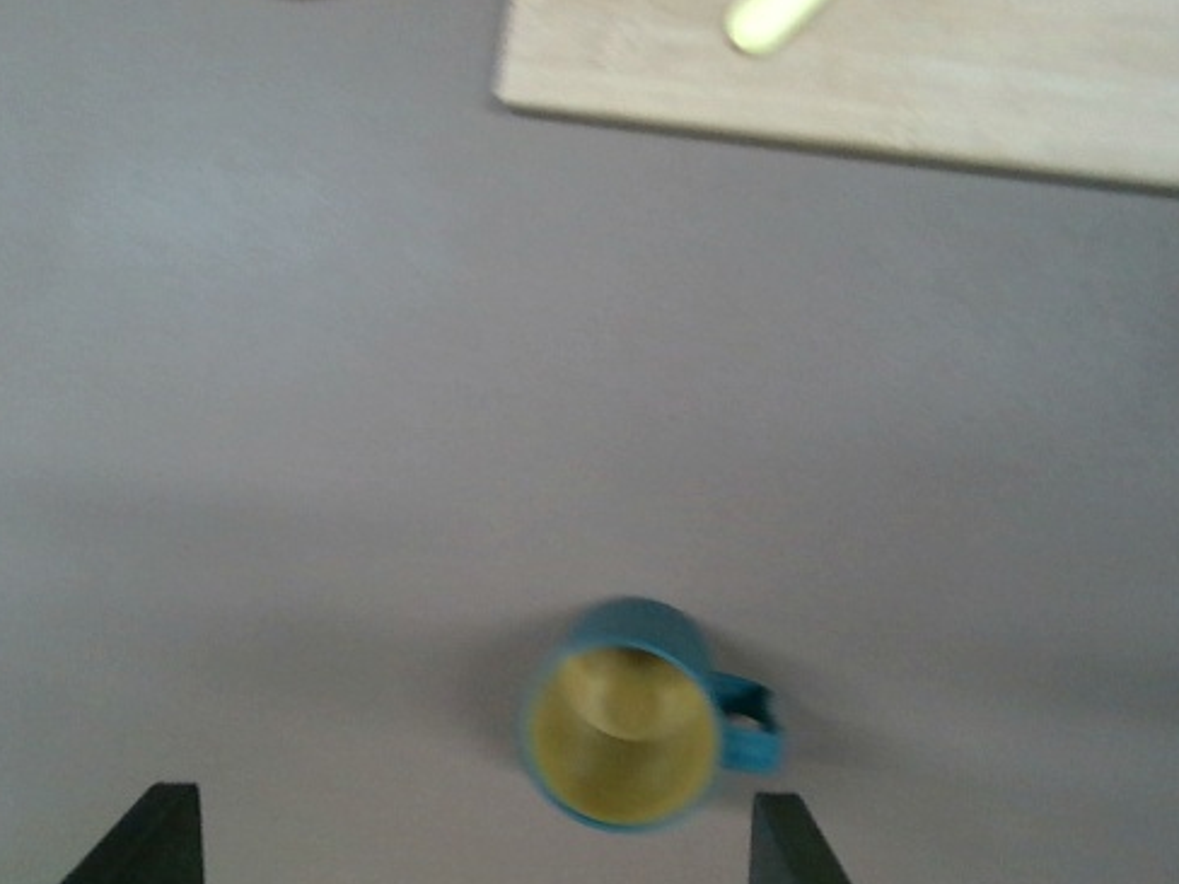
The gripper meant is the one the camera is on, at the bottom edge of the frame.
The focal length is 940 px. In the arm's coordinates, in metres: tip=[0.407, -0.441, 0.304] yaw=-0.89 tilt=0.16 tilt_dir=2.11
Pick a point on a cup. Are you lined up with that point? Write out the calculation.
Cup: pixel (634, 720)
Spot straight below the gripper: (617, 572)
Error right in the image ≈ 0.010 m
Error up in the image ≈ -0.064 m
Image right, in the arm's axes = (cos(yaw), sin(yaw)) = (cos(-0.89), sin(-0.89)) = (0.629, -0.777)
Image up, in the arm's axes = (-sin(yaw), cos(yaw)) = (0.777, 0.629)
Move = error right · image right + error up · image up = 0.010 · (0.629, -0.777) + (-0.064) · (0.777, 0.629) = (-0.043, -0.048) m
Goal = tip + move = (0.407, -0.441) + (-0.043, -0.048) = (0.364, -0.489) m
Distance to move = √((-0.043)² + (-0.048)²) = 0.064 m
Lined up (within 0.02 m)? 0.064 ≥ 0.02, so no
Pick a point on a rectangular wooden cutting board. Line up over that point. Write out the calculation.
Rectangular wooden cutting board: pixel (1064, 37)
Spot straight below the gripper: (617, 572)
Error right in the image ≈ 0.197 m
Error up in the image ≈ 0.237 m
Image right, in the arm's axes = (cos(yaw), sin(yaw)) = (cos(-0.89), sin(-0.89)) = (0.629, -0.777)
Image up, in the arm's axes = (-sin(yaw), cos(yaw)) = (0.777, 0.629)
Move = error right · image right + error up · image up = 0.197 · (0.629, -0.777) + 0.237 · (0.777, 0.629) = (0.308, -0.004) m
Goal = tip + move = (0.407, -0.441) + (0.308, -0.004) = (0.715, -0.445) m
Distance to move = √(0.308² + (-0.004)²) = 0.308 m
Lined up already (within 0.02 m)? 0.308 ≥ 0.02, so no
